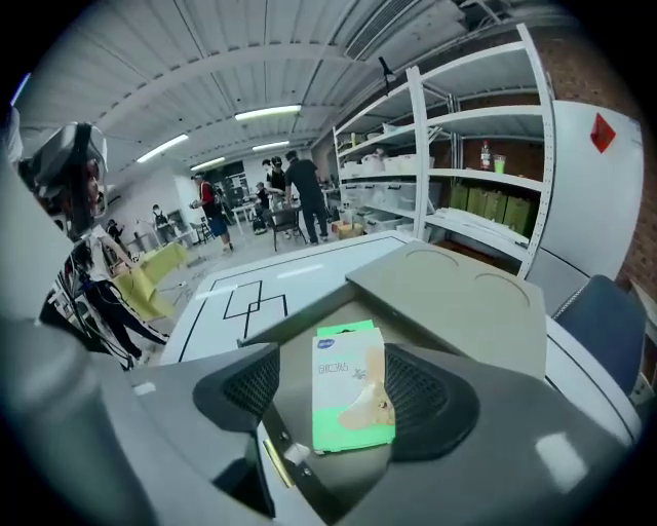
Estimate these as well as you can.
Question: Range to pixel <396, 215> (millimeters)?
Answer: 2065 millimetres

Question: distance camera pixel <213, 317>
(Unit: millimeters)
Answer: 234 millimetres

Question: Looking at this photo, what's the depth of pixel <368, 254> (millimeters)?
Answer: 368 millimetres

